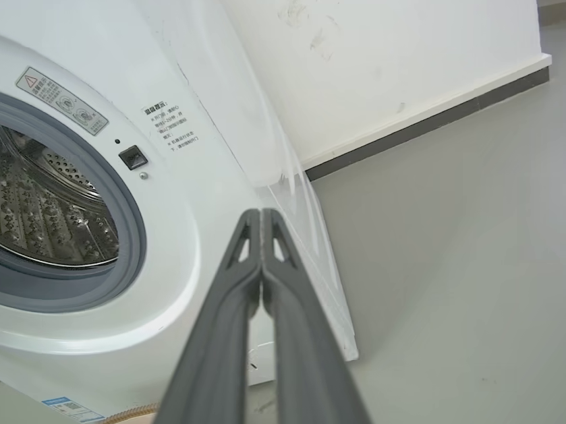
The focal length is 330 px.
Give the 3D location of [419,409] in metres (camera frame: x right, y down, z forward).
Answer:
(0.195, 0.284, 0.497)

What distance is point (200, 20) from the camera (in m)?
0.42

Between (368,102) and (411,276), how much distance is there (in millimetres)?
500

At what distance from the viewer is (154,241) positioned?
0.41 metres

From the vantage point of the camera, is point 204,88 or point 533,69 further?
point 533,69

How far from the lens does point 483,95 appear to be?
927 millimetres

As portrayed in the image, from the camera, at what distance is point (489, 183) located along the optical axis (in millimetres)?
753

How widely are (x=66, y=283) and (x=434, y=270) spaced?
64.7cm

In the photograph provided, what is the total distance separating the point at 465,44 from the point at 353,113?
0.32m

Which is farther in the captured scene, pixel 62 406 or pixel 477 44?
pixel 477 44

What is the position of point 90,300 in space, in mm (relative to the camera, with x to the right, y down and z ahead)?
(-279, 130, 465)

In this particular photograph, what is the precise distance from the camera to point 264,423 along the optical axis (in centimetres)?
54.4

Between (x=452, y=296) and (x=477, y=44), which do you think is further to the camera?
(x=477, y=44)

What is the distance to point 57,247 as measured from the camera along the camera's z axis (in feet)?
2.24

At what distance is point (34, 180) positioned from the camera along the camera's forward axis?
71.1cm

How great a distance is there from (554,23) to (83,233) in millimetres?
1561

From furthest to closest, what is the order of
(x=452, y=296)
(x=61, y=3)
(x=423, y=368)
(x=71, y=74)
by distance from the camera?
(x=452, y=296), (x=423, y=368), (x=71, y=74), (x=61, y=3)

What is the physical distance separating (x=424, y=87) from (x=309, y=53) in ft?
1.07

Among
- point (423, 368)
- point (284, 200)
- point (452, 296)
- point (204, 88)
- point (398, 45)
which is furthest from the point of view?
point (398, 45)

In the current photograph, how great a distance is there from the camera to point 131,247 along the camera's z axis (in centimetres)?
40.5

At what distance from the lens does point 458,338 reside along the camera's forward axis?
547 millimetres

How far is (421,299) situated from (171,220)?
1.547 feet

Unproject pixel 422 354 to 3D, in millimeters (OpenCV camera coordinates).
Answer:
(221, 227, 553)
